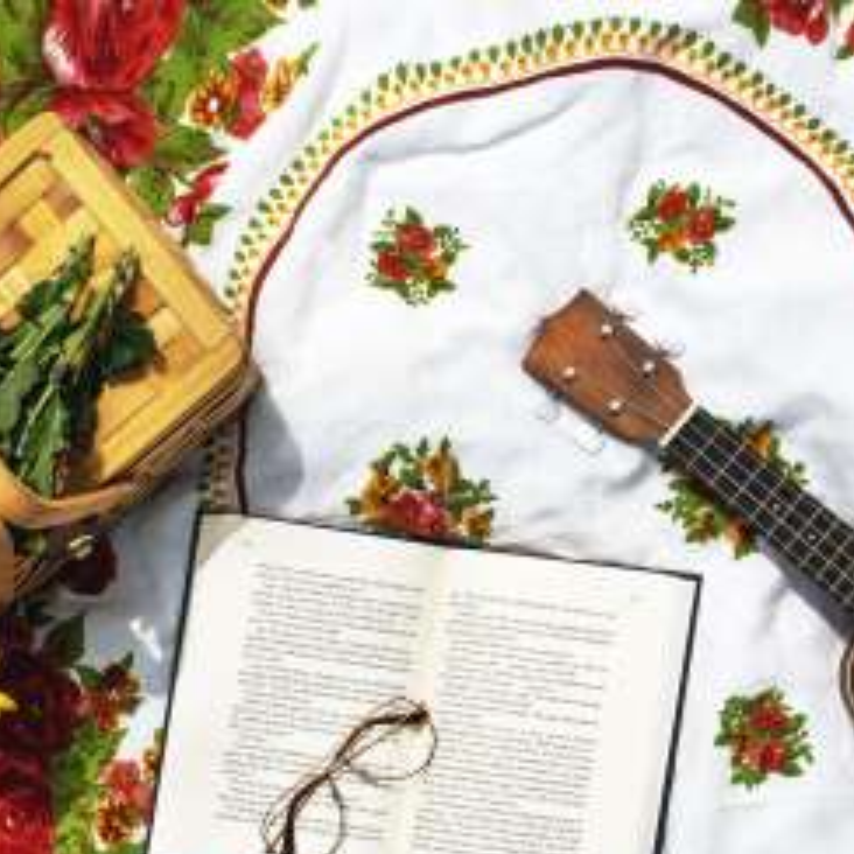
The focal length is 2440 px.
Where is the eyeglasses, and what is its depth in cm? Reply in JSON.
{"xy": [362, 757], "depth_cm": 155.0}
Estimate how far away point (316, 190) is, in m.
1.52
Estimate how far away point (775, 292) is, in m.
1.51
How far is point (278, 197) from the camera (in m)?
1.52
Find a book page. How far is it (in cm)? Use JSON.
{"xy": [547, 740], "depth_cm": 154.3}
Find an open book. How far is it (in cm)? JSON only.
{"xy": [491, 705], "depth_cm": 154.5}
